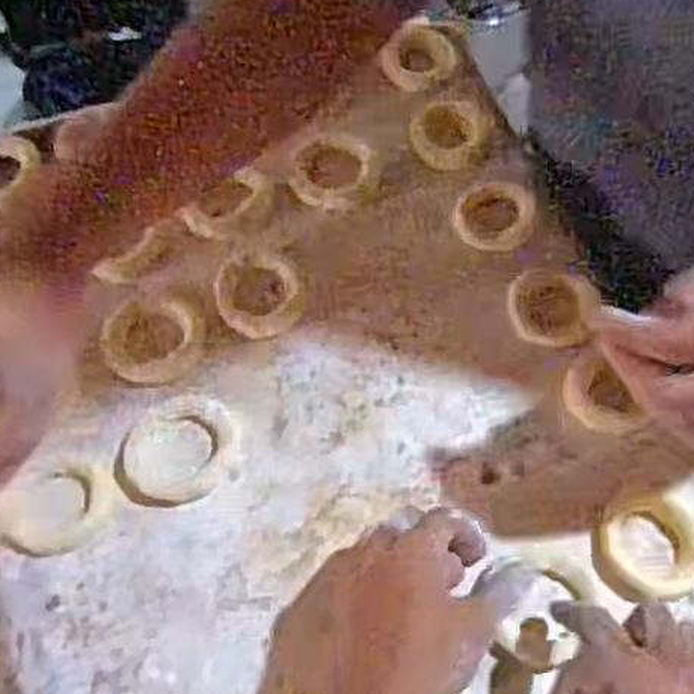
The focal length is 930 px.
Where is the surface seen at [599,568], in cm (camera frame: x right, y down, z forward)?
(14.5, 12.6, 51.3)

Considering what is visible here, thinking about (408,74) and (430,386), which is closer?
(430,386)

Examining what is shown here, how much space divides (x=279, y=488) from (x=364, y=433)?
0.199ft

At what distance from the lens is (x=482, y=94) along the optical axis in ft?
2.19

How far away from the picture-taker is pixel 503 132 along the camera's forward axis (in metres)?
0.66

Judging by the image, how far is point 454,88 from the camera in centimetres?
66.9

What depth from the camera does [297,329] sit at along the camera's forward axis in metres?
0.61

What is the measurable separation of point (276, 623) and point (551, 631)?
0.499ft

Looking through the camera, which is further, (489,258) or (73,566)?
(489,258)

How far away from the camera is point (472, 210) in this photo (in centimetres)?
63.8

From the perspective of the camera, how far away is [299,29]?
0.69 metres

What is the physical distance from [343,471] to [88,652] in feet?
0.56

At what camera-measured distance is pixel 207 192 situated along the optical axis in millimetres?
665

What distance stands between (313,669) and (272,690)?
24mm

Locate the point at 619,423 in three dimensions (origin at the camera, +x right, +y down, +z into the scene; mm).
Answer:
(169, 47, 556)

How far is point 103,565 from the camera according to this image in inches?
21.37

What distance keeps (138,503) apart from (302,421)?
0.349 feet

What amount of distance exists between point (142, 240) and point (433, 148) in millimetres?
211

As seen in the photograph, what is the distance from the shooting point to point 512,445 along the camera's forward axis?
0.56 meters

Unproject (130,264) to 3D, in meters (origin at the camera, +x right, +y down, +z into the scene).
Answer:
(-0.142, -0.055, 0.641)
